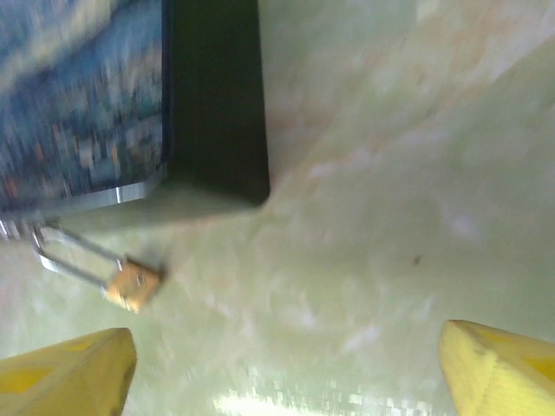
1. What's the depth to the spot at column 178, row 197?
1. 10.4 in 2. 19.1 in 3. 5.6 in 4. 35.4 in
3
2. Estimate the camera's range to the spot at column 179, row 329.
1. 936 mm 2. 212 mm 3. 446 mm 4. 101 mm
2
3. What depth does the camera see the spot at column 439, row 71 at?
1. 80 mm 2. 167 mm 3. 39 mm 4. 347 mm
2
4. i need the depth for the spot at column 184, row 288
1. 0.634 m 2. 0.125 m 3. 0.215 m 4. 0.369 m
3
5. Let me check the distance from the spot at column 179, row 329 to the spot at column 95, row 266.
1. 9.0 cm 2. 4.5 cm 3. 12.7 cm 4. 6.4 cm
1
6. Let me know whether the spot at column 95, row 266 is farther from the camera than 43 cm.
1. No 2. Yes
1
